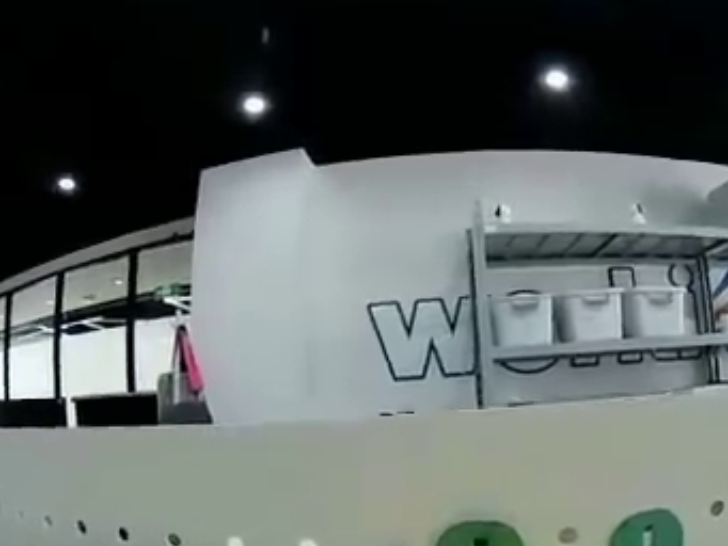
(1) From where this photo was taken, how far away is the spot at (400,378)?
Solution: roughly 248 centimetres
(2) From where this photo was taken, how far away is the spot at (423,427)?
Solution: roughly 12 centimetres
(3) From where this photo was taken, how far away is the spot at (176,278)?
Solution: roughly 350 centimetres
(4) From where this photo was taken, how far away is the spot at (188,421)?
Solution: roughly 225 centimetres
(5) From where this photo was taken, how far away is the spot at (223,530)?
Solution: roughly 12 centimetres
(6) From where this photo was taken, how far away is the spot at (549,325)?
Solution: roughly 193 centimetres
